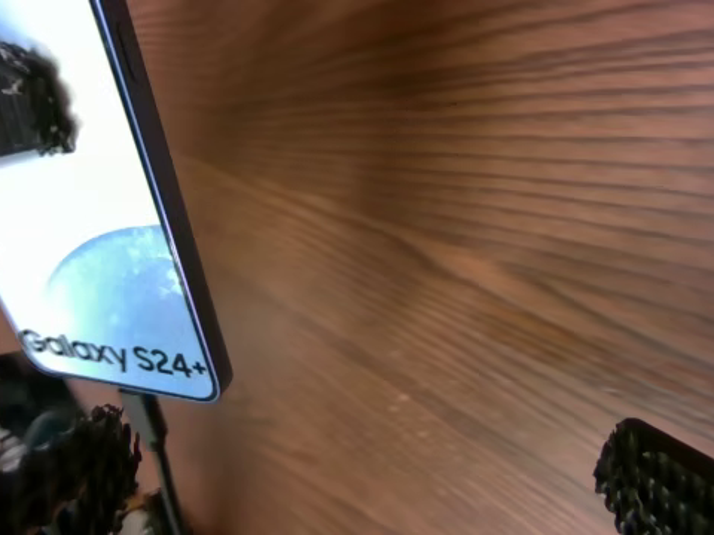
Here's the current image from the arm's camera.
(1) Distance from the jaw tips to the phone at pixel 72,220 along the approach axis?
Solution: 4.0 cm ahead.
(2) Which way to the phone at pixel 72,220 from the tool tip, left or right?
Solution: The phone at pixel 72,220? left.
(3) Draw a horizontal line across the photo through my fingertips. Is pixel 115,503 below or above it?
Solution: In the photo, pixel 115,503 is below the fingertips.
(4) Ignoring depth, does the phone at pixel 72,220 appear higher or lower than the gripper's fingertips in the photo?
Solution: In the photo, the phone at pixel 72,220 appears higher than the gripper's fingertips.
